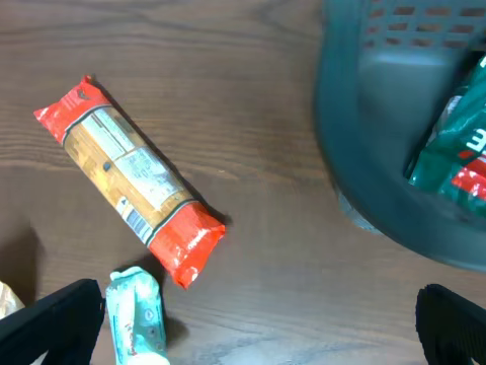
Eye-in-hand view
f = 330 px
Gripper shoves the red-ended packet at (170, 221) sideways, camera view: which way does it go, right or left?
left

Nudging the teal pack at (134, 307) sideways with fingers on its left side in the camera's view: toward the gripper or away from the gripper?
toward the gripper

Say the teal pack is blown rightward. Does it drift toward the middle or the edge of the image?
the middle

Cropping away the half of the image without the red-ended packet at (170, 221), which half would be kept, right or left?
left

